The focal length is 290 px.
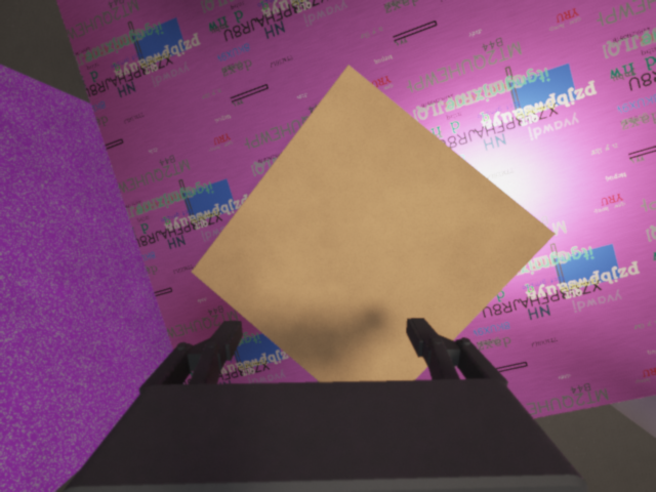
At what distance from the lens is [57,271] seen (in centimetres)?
49.2

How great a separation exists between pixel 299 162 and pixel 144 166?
188 millimetres

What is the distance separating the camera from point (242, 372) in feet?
1.01

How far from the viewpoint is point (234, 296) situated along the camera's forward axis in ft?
0.78

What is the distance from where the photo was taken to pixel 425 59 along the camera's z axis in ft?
0.86

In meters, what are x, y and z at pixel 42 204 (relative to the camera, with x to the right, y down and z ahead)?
(-0.496, -0.072, 0.499)

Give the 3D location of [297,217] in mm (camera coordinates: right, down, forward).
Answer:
(-24, -22, 226)

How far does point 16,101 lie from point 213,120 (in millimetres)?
502

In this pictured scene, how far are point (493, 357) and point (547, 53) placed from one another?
0.915 feet

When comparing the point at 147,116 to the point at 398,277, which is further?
the point at 147,116

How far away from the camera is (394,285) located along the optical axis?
0.22 meters

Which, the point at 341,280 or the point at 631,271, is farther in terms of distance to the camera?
the point at 631,271

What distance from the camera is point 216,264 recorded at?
237mm

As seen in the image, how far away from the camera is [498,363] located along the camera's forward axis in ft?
0.91

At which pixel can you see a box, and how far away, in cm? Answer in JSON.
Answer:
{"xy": [367, 240], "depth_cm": 22.2}

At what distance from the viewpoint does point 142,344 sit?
61.7 cm

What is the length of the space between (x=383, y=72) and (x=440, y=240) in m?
0.17

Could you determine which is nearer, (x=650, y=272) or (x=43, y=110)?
(x=650, y=272)
